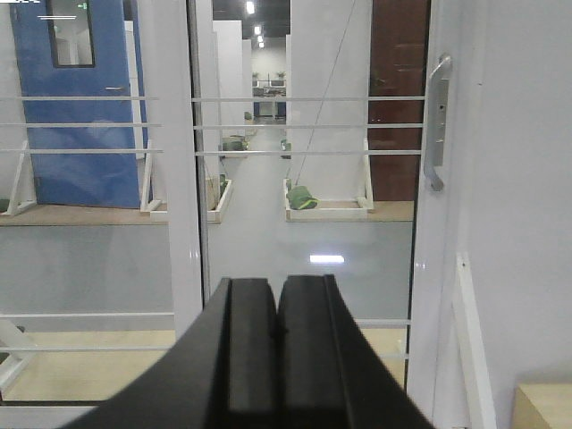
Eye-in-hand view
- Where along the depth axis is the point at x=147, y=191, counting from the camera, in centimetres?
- Roughly 116.9 centimetres.
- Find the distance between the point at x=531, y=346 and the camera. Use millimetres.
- 1233 millimetres.
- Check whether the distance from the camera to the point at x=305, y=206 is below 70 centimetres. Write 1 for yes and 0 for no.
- 0
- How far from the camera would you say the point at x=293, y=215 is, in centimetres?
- Maybe 117.5 centimetres.
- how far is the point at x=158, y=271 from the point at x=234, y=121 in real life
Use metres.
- The distance is about 0.464 metres.
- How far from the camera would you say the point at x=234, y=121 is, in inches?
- The camera is 44.2 inches from the point at x=234, y=121.
